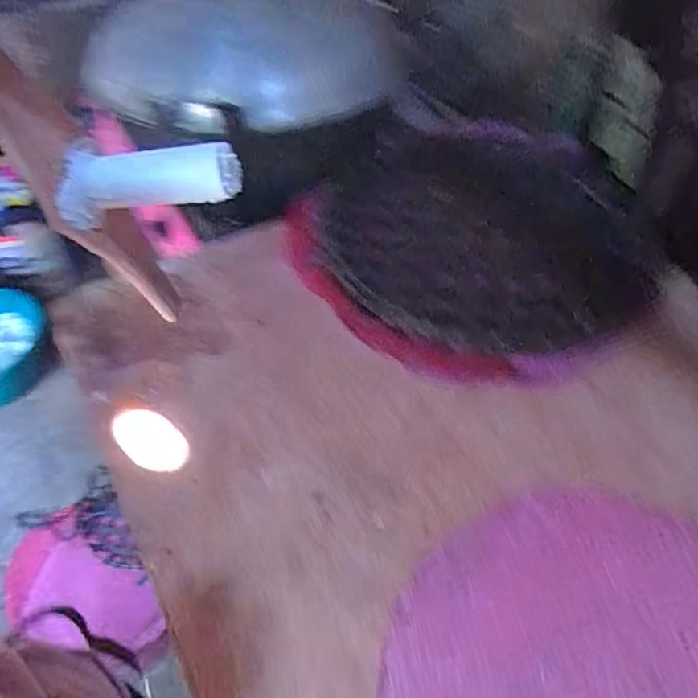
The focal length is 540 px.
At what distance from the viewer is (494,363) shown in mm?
563

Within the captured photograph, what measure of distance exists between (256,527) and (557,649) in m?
0.257

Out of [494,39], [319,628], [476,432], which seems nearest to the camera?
[319,628]

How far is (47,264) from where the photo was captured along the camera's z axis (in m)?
1.836

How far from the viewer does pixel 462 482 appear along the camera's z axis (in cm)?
49.5

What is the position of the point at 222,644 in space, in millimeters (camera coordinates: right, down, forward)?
(-96, 224, 409)

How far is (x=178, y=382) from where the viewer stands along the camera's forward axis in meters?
0.554

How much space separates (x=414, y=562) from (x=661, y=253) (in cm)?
51.7

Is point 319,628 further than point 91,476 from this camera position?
No

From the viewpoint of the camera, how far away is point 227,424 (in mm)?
528

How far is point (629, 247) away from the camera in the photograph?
0.691m

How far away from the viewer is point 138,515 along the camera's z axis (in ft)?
1.515

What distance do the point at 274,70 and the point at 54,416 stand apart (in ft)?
4.223

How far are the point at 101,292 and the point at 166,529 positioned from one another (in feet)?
0.991

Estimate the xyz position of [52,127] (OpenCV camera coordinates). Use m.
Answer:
(-0.169, -0.126, 0.308)

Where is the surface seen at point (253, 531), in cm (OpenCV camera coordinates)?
(-8.1, 15.6, 46.0)

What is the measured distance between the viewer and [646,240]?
2.282 feet

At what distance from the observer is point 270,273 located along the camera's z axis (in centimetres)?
63.8

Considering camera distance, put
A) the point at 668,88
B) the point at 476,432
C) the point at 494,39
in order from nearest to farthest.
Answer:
the point at 476,432 → the point at 668,88 → the point at 494,39

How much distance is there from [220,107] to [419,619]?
555mm

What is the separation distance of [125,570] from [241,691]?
1099 millimetres

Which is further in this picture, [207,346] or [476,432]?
[207,346]

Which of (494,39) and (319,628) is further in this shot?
(494,39)
